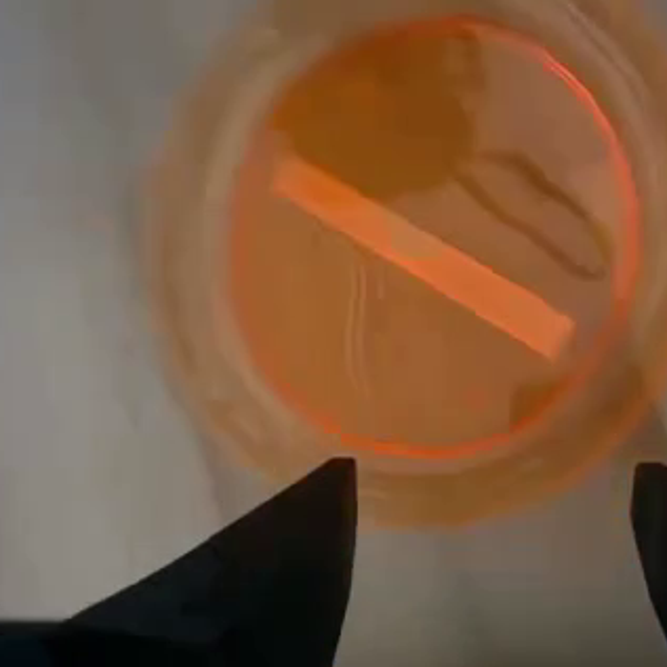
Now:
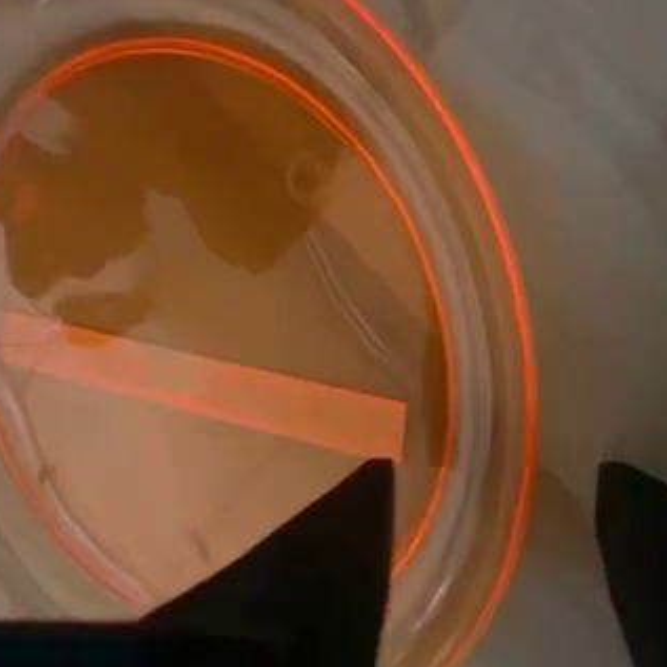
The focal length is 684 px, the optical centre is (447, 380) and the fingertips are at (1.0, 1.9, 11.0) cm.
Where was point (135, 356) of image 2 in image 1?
[378, 218]
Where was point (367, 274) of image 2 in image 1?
[588, 235]
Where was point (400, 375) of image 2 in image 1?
[582, 304]
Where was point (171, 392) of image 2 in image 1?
[400, 253]
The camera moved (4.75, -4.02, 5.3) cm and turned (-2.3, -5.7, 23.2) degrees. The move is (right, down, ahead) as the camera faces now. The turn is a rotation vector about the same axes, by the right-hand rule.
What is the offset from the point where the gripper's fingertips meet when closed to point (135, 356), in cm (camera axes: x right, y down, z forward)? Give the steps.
In image 1: (378, 218)
Lens distortion: small
Corrected for the turn = (378, 218) rotated by (2.3, 5.7, -23.2) degrees = (381, 218)
Parallax in x = 381 - 135 = 246 px
Pixels from centre = 381 - 447 = -66 px
Depth = (focal length * move right - pixels from centre * move ahead) / parallax = (684 * 4.75 - (-66) * 5.3) / 246 = (3249 - (-349.8)) / 246 = 3598.8 / 246 = 14.6 cm
Right of the camera = (x - centre x) * depth / focal length = (135 - 447) * 14.6 / 684 = -6.7 cm
Down from the camera = (y - centre y) * depth / focal length = (356 - 380) * 14.6 / 684 = -0.5 cm
Offset = (right, down, depth) - fingertips = (-6.7, -0.5, 14.6) - (1.0, 1.9, 11.0) = (-7.7, -2.4, 3.6) cm
Is that point where the fingertips would close? no
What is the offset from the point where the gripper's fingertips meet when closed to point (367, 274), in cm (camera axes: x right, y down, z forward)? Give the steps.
In image 1: (588, 235)
Lens distortion: small
Corrected for the turn = (588, 235) rotated by (2.3, 5.7, -23.2) degrees = (583, 144)
Parallax in x = 583 - 367 = 216 px
Pixels from centre = 583 - 447 = 136 px
Depth = (focal length * move right - pixels from centre * move ahead) / parallax = (684 * 4.75 - 136 * 5.3) / 216 = (3249 - 720.8) / 216 = 2528.2 / 216 = 11.7 cm
Right of the camera = (x - centre x) * depth / focal length = (367 - 447) * 11.7 / 684 = -1.4 cm
Down from the camera = (y - centre y) * depth / focal length = (274 - 380) * 11.7 / 684 = -1.8 cm
Offset = (right, down, depth) - fingertips = (-1.4, -1.8, 11.7) - (1.0, 1.9, 11.0) = (-2.4, -3.7, 0.7) cm
Is that point where the fingertips would close? no
